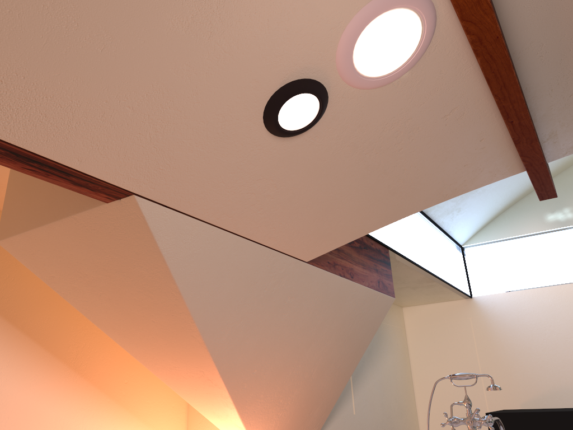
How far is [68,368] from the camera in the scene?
8.89 feet

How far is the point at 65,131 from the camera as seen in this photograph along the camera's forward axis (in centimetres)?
131

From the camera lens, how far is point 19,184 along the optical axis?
2014 mm

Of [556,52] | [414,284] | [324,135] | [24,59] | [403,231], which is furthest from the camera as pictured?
[414,284]

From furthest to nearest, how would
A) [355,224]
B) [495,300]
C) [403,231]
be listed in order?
[495,300] > [403,231] > [355,224]

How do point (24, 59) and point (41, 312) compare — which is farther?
point (41, 312)

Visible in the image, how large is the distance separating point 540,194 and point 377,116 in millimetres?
1671

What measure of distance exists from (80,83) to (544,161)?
2.29m

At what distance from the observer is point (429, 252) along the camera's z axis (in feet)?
15.1

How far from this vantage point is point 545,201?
17.6ft

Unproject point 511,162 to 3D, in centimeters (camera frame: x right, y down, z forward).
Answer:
(119, -38, 261)

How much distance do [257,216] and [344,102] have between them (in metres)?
0.56

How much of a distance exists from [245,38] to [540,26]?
118 cm

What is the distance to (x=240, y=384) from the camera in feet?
8.17

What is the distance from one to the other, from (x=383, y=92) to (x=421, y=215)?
3.01 metres

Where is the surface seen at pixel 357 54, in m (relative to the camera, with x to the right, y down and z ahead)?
(0.22, -0.57, 1.57)

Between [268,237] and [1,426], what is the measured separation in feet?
5.19

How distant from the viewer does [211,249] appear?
193 centimetres

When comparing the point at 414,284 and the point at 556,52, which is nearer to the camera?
the point at 556,52

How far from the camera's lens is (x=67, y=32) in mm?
1145

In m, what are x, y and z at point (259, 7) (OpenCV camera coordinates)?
(-0.07, -0.61, 1.32)

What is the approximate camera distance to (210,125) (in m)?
1.53

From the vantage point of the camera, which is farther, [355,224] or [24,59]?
[355,224]
